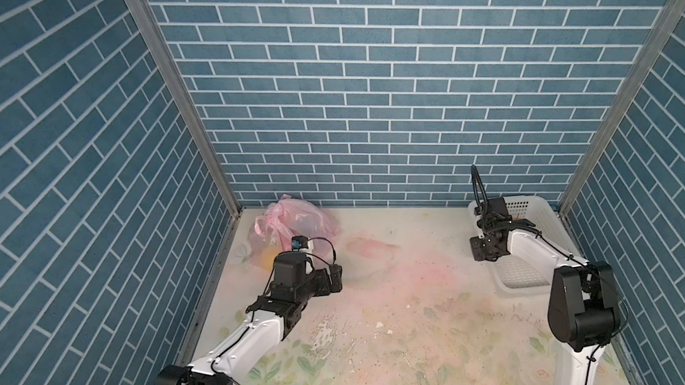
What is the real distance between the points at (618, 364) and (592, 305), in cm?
48.7
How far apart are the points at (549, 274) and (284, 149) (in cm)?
85.1
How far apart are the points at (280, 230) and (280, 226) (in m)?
0.014
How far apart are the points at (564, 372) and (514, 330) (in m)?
0.346
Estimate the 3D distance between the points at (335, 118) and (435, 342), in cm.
69.6
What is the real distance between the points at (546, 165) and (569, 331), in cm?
74.3
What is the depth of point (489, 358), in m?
0.894
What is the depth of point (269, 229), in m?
1.007
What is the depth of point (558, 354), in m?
0.619
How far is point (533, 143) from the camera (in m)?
1.070
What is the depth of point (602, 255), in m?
1.065
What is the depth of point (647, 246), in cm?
87.8
